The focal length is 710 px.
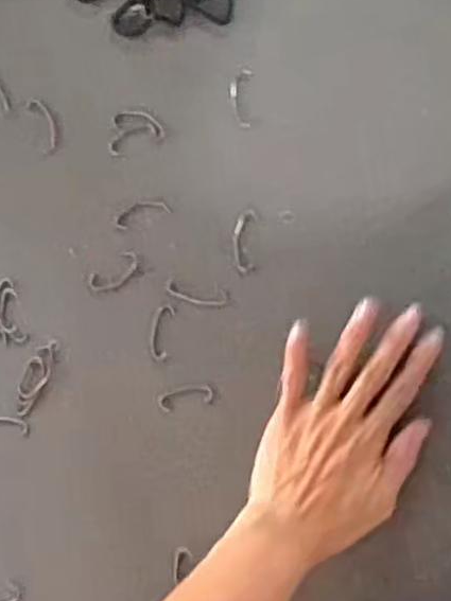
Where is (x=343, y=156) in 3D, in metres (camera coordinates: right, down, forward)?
(0.075, -0.092, 0.452)

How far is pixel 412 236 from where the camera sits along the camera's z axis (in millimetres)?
444

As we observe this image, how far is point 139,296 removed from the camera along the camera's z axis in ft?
1.55

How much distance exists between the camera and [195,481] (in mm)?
466

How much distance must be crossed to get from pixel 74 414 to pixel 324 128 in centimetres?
25.3

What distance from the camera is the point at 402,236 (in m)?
0.45

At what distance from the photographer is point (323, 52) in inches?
18.00

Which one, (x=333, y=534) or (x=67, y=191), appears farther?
(x=67, y=191)

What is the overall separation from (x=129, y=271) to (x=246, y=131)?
0.395ft

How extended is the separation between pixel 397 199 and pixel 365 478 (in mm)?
173

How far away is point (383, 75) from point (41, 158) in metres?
0.23

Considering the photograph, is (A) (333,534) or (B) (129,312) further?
(B) (129,312)

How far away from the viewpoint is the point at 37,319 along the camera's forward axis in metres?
0.48

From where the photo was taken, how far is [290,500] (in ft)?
1.39

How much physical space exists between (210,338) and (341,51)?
0.673 feet

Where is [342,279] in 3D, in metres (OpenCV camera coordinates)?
(0.073, -0.013, 0.448)

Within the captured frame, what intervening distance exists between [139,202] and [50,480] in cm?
20.1

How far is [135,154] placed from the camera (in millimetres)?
472

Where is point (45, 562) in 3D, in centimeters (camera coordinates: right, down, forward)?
(-12.4, 18.1, 48.9)

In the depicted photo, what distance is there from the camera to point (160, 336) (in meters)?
0.47

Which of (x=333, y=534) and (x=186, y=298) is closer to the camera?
(x=333, y=534)
